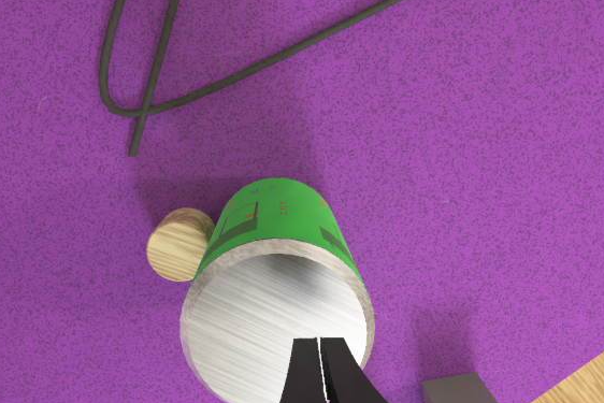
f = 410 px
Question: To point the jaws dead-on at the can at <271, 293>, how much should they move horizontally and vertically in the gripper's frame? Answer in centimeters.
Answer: The offset is 1.6 centimetres left and 1.2 centimetres up.

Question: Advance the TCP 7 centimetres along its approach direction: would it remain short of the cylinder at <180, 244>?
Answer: yes

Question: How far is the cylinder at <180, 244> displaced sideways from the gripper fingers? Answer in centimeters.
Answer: It comes to 7.0 centimetres left.

